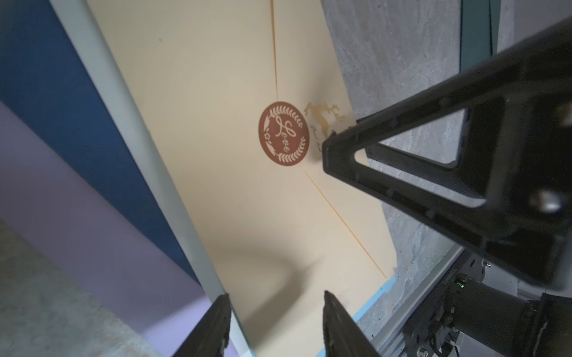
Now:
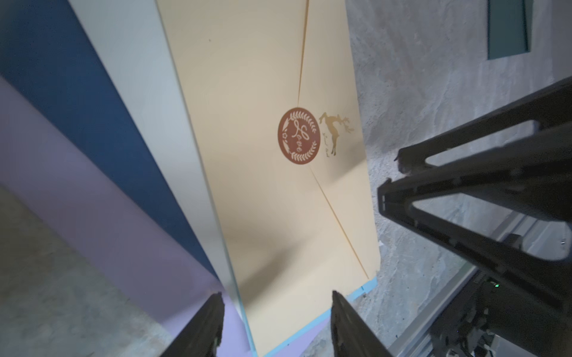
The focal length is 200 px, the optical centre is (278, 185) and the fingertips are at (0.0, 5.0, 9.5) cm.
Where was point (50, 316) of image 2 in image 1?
[10, 327]
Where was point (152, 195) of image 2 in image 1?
[130, 197]
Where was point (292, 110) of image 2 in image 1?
[271, 105]
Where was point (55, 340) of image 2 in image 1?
[15, 352]
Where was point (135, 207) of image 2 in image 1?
[111, 209]
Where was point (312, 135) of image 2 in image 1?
[299, 131]
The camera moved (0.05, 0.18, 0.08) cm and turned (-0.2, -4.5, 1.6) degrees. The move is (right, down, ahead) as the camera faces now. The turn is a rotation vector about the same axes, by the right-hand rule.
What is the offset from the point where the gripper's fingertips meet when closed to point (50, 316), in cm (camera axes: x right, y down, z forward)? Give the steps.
Same point in image 1: (10, 327)
Lens distortion: small
Corrected for the turn = (10, 327) rotated by (0.2, 4.5, -1.6) degrees = (54, 320)
Shift in x = 54 − 50 = 4 px, too small to triangulate
Depth ≈ 8.4 cm
Right of the camera ≈ -9.6 cm
Down from the camera ≈ 5.2 cm
From the fingertips = (right, down, depth) − fingertips = (-9.6, 5.2, 8.4) − (0.0, 5.0, 9.5) = (-9.6, 0.2, -1.1) cm
Would closing now pinch that exact spot? no
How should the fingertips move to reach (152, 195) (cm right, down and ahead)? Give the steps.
Same point in image 1: (130, 197)
Lens distortion: small
Corrected for the turn = (130, 197) rotated by (0.2, 4.5, -1.6) degrees = (153, 199)
Shift in y = 199 − 195 = 4 px, too small to triangulate
Depth ≈ 9.5 cm
Right of the camera = (x − centre x) × depth ÷ focal length = (152 − 278) × 9.5 ÷ 200 = -6.0 cm
Down from the camera = (y − centre y) × depth ÷ focal length = (195 − 185) × 9.5 ÷ 200 = 0.5 cm
From the fingertips = (right, down, depth) − fingertips = (-6.0, 0.5, 9.5) − (0.0, 5.0, 9.5) = (-6.0, -4.5, 0.0) cm
Would closing now pinch that exact spot? no
